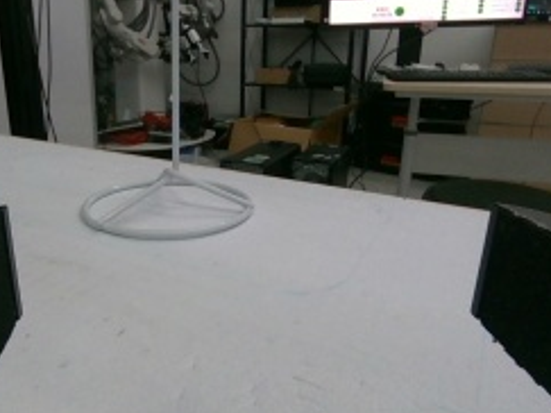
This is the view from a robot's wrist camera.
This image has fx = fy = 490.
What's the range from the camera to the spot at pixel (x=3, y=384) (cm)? Approximately 18.5 cm.
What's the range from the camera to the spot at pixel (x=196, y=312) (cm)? Approximately 24.9 cm.
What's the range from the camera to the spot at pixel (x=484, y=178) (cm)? Approximately 184.8 cm.
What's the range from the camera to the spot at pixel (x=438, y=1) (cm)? Approximately 162.5 cm.
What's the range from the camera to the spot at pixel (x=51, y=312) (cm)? Approximately 23.8 cm.
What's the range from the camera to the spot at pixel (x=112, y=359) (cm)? Approximately 20.7 cm.
